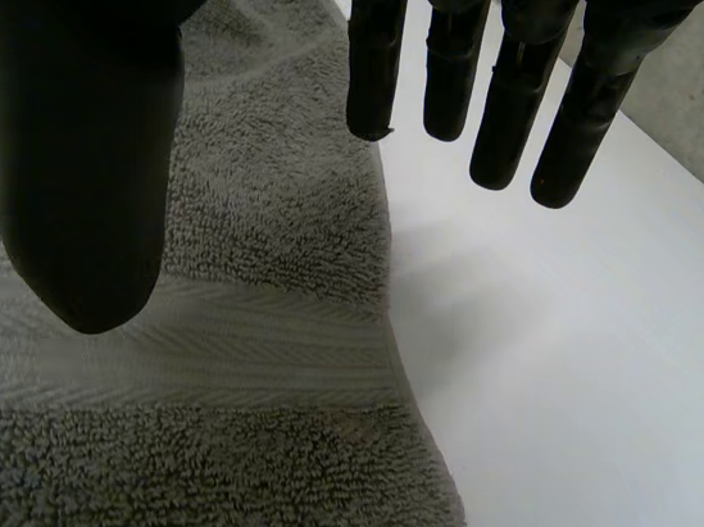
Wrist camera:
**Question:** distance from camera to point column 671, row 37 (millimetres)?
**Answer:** 544

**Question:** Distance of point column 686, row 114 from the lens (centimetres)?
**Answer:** 54.8

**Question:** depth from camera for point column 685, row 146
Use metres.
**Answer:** 0.554

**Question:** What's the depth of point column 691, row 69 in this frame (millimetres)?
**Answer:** 535

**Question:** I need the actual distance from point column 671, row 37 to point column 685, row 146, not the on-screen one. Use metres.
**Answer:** 0.119

